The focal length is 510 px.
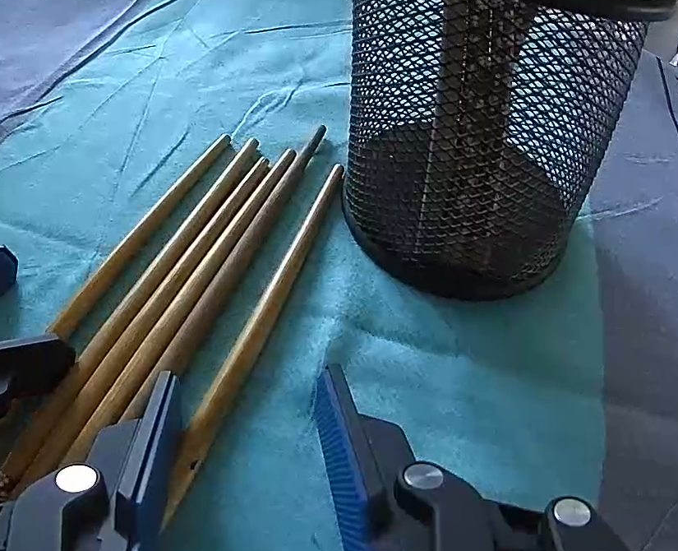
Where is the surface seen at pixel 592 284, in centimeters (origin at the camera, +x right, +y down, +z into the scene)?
(8.8, 0.3, 15.9)

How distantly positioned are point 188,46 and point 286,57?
0.057m

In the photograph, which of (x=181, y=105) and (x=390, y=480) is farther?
(x=181, y=105)

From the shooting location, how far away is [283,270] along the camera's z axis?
0.500 ft

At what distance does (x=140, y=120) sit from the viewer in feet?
0.668

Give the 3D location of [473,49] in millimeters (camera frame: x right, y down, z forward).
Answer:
(30, -47, 96)

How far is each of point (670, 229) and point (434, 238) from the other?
0.116 m

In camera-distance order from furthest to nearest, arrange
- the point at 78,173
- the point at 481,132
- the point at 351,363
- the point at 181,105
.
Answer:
the point at 181,105, the point at 78,173, the point at 351,363, the point at 481,132

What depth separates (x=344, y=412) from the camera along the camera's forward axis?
4.03 inches

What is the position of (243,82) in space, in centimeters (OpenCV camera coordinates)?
(-4.3, -9.1, 22.2)

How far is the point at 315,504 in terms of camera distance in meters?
0.114

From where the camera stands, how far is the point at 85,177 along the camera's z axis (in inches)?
7.14

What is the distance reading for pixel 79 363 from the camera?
0.129 meters

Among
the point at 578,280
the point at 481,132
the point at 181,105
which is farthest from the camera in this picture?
the point at 181,105

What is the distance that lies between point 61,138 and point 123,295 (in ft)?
0.330

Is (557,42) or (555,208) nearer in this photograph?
(557,42)

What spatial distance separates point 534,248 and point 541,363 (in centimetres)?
3.4

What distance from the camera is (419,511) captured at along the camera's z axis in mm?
77

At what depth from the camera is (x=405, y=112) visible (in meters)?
0.120

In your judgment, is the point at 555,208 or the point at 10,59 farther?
the point at 10,59

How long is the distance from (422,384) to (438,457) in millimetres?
21

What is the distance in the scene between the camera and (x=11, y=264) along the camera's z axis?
143mm

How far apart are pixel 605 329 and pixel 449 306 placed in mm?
54
